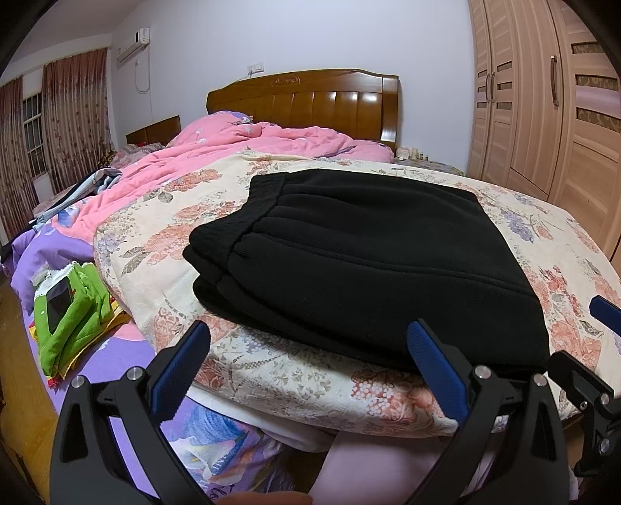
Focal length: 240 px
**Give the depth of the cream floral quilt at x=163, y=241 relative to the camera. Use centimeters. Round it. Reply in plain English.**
Seen from the camera, the cream floral quilt at x=163, y=241 lies at a depth of 30 cm.

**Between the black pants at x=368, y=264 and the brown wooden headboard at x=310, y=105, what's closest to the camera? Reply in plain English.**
In this photo, of the black pants at x=368, y=264 and the brown wooden headboard at x=310, y=105, the one closer to the camera is the black pants.

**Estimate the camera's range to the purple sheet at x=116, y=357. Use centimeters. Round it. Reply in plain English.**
From the lens, the purple sheet at x=116, y=357 is about 24 cm away.

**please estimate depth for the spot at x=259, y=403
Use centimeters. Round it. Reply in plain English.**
Seen from the camera, the spot at x=259, y=403 lies at a depth of 18 cm.

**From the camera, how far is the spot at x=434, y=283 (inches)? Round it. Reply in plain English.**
The distance between the lens and the spot at x=434, y=283 is 5 in.

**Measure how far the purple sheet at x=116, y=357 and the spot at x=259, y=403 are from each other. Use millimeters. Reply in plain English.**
The spot at x=259, y=403 lies at a distance from the purple sheet at x=116, y=357 of about 244 mm.

